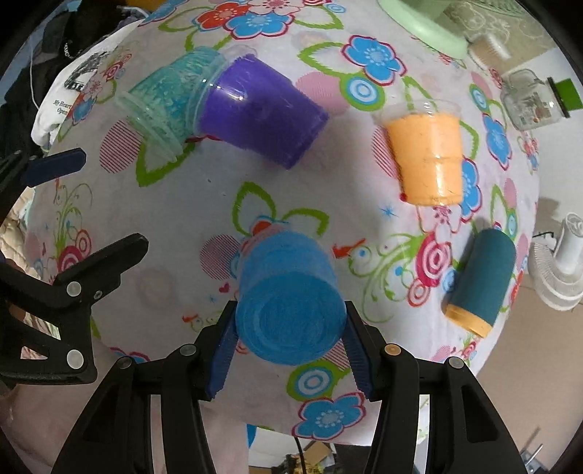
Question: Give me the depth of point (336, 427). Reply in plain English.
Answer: 20.4 centimetres, roughly.

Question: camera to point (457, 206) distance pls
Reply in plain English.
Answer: Estimated at 19.1 centimetres.

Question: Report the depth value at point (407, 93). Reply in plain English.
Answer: The camera is 17.5 centimetres from point (407, 93).

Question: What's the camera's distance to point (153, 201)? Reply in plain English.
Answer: I'd estimate 16.5 centimetres.

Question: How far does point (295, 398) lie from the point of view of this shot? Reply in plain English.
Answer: Point (295, 398) sits about 19.4 centimetres away.

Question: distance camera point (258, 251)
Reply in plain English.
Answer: The depth is 11.5 centimetres.

